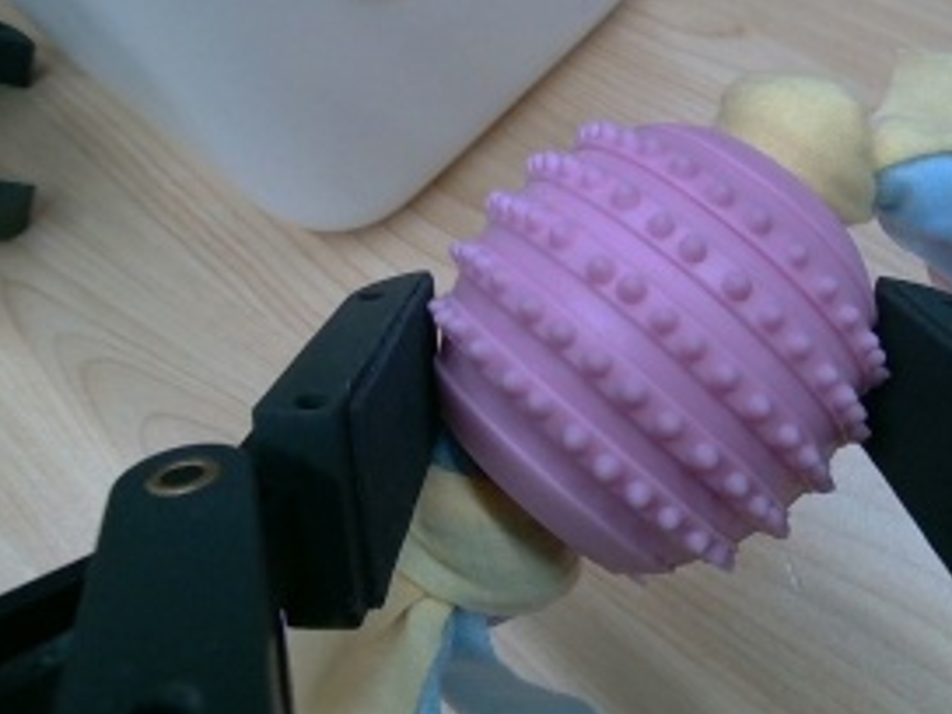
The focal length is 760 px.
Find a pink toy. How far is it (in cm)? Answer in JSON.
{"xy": [659, 362], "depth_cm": 7.8}
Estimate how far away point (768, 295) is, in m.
0.08
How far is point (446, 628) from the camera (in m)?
0.09
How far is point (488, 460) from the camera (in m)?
0.09
